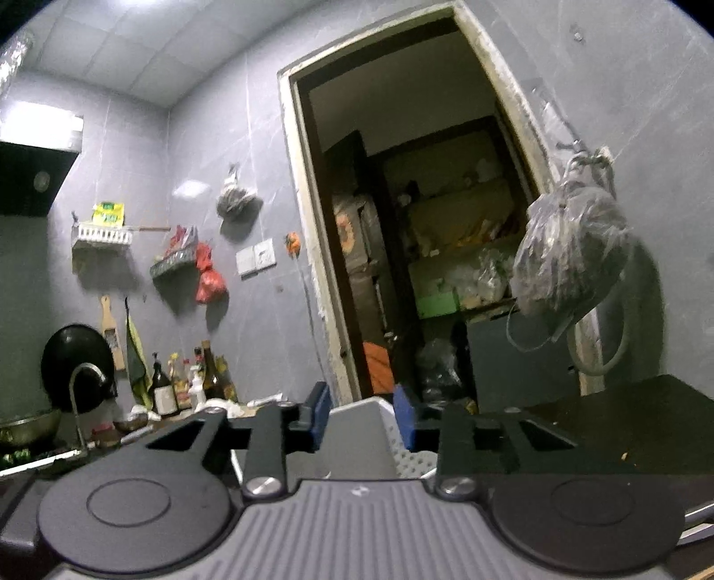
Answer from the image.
### So how far away from us is the surface at 528,61 in this picture? Report lengths in cm.
69.2

### So how far away from us is the surface at 512,393 in this picture? Report lengths in cm.
115.8

### So how far away from us is the surface at 358,52 in this picture? Report lengths in cm.
101.2

